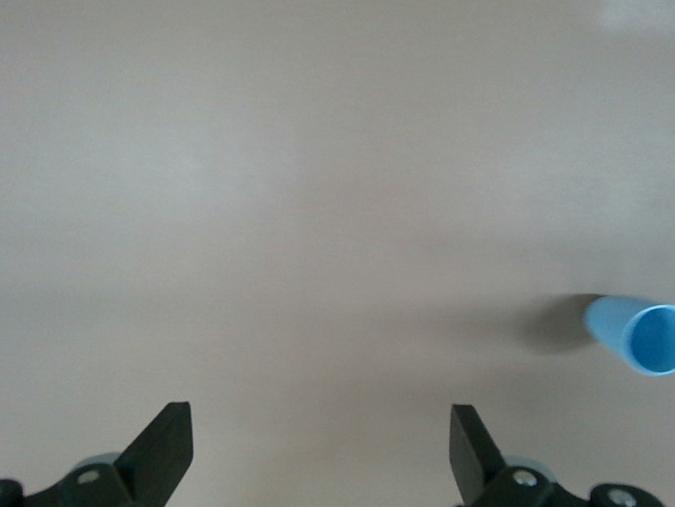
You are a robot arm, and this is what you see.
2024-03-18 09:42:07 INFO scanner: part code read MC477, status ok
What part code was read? The part code read was MC477.
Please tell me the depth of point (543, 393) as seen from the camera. 56.5 cm
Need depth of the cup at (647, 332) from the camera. 50.6 cm
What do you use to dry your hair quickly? A hair dryer.
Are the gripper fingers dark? Yes, they're black.
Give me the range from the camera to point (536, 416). 56.9 cm
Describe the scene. A plain, pale grey surface fills most of the view, with soft reflections and a shadow on it. A blue cup stands near the right edge, partly cut off. Two black gripper fingers reach in from the bottom.
